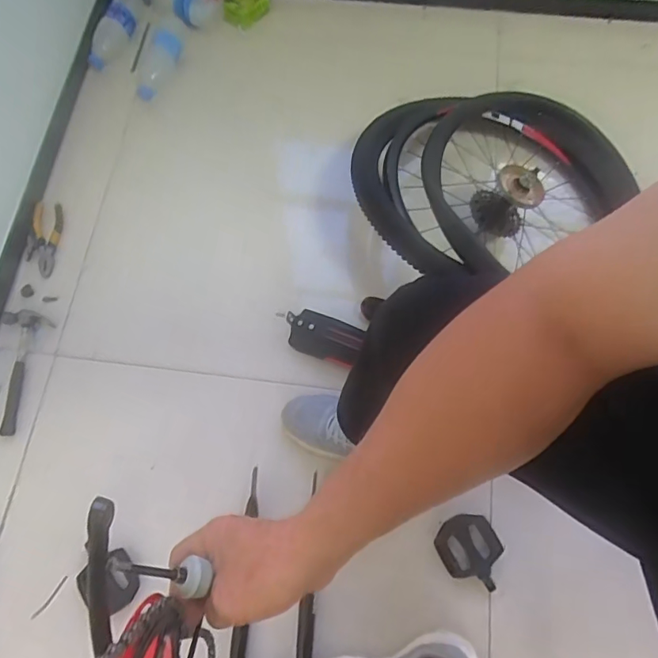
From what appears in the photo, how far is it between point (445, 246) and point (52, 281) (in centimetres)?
70.9

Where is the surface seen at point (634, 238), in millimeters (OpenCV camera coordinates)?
(146, -43, 245)

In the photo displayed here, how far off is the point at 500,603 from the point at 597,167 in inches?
29.89

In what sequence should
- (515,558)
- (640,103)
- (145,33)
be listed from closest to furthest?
(515,558) < (640,103) < (145,33)

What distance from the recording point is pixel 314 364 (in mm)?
878

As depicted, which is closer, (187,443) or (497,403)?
(497,403)

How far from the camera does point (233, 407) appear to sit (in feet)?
2.87

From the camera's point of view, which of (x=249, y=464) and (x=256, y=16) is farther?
(x=256, y=16)

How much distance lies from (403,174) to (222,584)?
69.1cm

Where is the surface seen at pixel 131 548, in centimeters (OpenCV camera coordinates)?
(-31.8, 35.3, 79.9)

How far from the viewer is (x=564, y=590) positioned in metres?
0.82

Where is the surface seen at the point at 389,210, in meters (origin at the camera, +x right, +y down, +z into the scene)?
(0.094, -0.184, 0.783)

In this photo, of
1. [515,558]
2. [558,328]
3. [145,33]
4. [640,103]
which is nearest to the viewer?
[558,328]

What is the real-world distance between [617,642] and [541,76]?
103.4 cm

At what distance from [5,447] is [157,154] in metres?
0.66

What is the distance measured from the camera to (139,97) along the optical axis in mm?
1035

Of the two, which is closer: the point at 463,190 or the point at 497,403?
the point at 497,403

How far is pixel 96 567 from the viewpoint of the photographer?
1.042 feet

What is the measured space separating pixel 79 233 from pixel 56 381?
0.31 m

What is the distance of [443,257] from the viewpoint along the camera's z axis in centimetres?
76.0

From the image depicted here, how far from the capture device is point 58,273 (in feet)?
3.06

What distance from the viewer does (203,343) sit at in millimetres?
898

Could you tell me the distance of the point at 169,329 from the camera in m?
0.90
